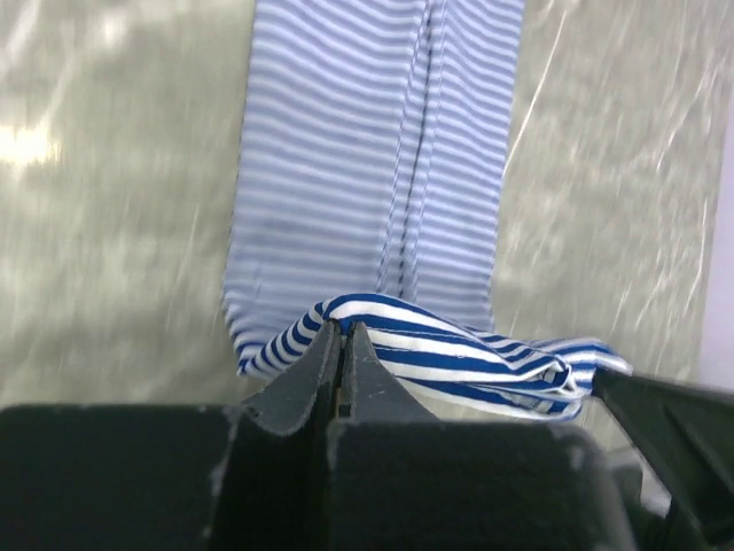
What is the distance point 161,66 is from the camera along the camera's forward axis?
0.698 ft

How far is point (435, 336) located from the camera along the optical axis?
7.45 inches

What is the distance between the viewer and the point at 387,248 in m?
0.295

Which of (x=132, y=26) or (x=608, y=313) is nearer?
(x=132, y=26)

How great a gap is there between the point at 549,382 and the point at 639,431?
0.052 metres

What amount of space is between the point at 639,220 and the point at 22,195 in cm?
52.9

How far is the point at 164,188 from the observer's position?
218 millimetres

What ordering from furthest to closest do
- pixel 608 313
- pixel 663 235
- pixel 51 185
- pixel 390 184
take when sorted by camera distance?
pixel 663 235 → pixel 608 313 → pixel 390 184 → pixel 51 185

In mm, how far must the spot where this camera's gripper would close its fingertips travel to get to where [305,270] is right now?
120

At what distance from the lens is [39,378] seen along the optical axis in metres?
0.195

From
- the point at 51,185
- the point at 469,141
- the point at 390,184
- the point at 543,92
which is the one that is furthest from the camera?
the point at 543,92

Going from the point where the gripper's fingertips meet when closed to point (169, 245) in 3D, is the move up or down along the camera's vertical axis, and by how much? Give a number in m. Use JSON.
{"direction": "up", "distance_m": 0.034}

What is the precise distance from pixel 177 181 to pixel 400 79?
15.8 cm

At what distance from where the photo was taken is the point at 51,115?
0.190 m

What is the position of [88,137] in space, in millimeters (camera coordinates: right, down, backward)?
(-124, -63, -199)

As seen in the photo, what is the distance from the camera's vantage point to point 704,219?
1.896 feet

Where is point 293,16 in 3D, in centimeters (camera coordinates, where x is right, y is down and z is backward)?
(-4.0, -14.5, -24.7)

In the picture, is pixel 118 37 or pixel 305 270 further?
pixel 305 270

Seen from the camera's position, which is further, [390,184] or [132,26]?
[390,184]

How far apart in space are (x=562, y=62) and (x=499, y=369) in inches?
12.14

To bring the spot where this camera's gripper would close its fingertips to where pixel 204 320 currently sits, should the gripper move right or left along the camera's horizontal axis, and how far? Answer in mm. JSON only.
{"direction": "left", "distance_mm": 78}

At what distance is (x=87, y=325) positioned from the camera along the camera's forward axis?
204 millimetres

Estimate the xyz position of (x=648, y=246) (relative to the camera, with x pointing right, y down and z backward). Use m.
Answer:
(0.316, -0.036, -0.495)

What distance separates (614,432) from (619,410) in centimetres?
30.4

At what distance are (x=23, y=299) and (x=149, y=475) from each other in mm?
207

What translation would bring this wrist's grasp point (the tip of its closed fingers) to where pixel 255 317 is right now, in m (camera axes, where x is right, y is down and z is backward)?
(-0.054, 0.004, -0.095)

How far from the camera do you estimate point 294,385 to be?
0.297ft
